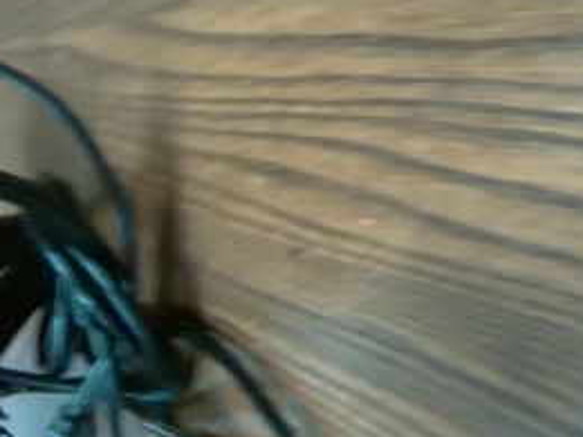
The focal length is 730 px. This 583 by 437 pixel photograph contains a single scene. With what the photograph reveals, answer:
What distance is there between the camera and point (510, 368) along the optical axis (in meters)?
0.125

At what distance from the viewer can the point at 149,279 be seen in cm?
25.7

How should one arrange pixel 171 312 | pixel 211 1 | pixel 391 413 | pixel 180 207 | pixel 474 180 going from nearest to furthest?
pixel 474 180 < pixel 391 413 < pixel 211 1 < pixel 180 207 < pixel 171 312

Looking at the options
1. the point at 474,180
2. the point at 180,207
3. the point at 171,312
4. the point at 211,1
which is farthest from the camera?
the point at 171,312

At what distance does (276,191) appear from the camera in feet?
0.575

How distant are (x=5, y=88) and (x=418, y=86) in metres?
0.278

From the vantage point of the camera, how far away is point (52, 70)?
0.960 feet

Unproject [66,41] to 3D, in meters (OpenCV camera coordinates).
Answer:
(-0.082, -0.066, 0.273)

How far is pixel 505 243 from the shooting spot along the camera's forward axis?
119 millimetres

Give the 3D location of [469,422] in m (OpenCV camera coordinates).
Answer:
(0.034, 0.038, 0.137)

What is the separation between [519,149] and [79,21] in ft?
0.626

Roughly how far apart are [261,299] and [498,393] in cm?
7.9

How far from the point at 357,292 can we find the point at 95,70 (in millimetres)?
144

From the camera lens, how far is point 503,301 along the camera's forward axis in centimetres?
12.3

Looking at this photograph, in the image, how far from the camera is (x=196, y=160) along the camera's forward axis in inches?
8.15

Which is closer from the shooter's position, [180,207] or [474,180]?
[474,180]

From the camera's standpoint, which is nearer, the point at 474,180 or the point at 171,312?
the point at 474,180

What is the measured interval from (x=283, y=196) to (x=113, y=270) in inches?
3.54

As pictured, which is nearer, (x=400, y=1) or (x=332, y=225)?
(x=400, y=1)

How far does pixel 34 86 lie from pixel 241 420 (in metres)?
0.176

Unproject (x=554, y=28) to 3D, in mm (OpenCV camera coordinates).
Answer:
(38, -28, 102)

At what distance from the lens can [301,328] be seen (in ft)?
0.589

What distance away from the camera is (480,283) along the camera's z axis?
4.98 inches
